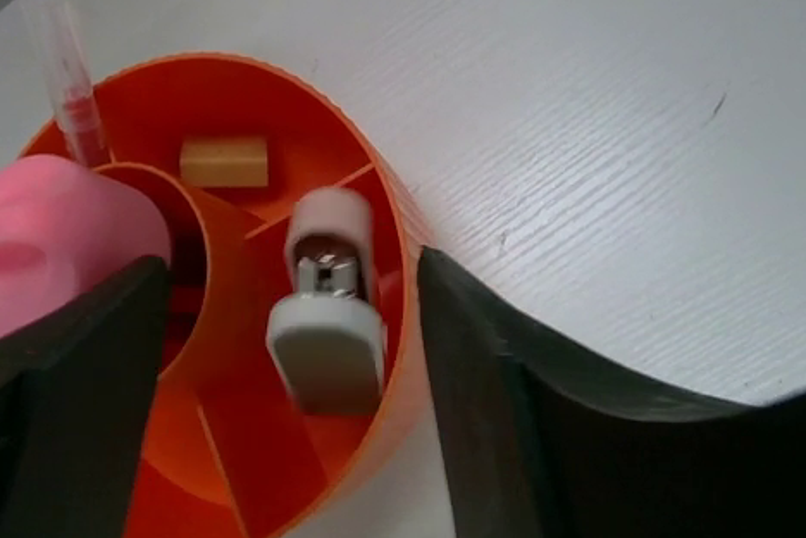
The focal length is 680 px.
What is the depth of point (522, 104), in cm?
27.2
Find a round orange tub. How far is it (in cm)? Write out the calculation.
Position in the image: (235, 468)
Endpoints: (253, 61), (278, 536)
Span in the image = sqrt((278 - 253)**2 + (536 - 61)**2) = 476 px
True span ~ 13.0 cm
Distance = focal length * true span / span in the image = 680 * 13.0 / 476 = 18.6 cm
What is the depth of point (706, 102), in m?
0.25
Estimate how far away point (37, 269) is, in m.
0.14
